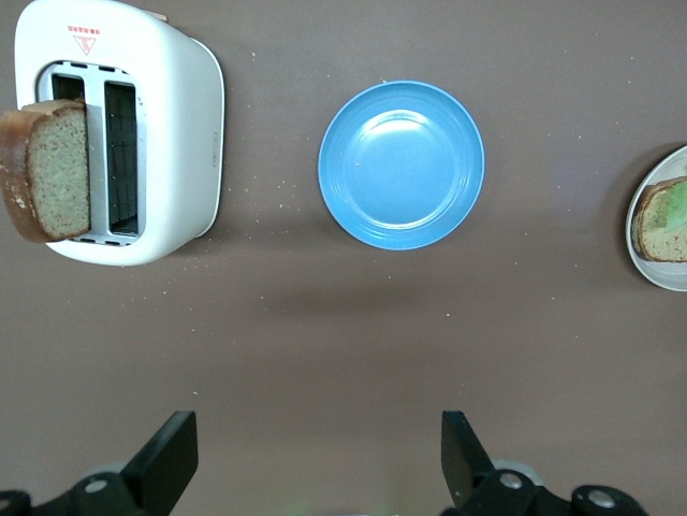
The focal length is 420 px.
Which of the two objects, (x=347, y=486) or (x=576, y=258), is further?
(x=347, y=486)

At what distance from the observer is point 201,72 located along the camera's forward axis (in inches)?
16.11

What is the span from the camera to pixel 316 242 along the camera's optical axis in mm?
544

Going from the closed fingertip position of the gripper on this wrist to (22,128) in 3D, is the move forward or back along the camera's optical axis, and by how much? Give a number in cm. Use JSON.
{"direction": "forward", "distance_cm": 11.9}

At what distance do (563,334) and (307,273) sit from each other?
374mm

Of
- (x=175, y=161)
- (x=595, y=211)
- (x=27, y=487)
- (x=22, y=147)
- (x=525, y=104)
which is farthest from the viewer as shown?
(x=27, y=487)

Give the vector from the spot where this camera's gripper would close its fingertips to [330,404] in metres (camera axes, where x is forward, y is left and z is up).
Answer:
(0.450, 0.015, -0.147)

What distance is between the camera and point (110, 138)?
0.358m

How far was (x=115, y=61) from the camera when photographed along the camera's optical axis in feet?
1.089

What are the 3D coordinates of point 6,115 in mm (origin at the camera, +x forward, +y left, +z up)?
(285, 235, 102)

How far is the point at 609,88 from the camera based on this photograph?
0.498m

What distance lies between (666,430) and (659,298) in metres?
0.228

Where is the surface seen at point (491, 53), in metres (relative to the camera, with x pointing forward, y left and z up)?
(0.484, -0.169, 0.245)

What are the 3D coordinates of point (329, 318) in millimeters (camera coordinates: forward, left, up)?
(575, 25, -77)

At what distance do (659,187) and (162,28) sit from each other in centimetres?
57.7

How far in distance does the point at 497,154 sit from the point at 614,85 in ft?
0.517

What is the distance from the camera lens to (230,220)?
0.533m

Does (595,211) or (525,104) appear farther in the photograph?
(595,211)

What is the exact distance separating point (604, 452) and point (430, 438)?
28.1 centimetres

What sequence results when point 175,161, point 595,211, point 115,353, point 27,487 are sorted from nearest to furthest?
1. point 175,161
2. point 595,211
3. point 115,353
4. point 27,487

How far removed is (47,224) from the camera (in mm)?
314

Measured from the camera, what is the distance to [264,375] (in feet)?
1.962

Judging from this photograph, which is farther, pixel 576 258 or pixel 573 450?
pixel 573 450

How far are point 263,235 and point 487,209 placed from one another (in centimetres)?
29.2

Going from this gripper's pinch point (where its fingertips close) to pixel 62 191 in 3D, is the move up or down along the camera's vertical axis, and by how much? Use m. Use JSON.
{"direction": "up", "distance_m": 0.119}

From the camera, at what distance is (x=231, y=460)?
0.640 m

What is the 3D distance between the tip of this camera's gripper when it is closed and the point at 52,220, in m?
0.284
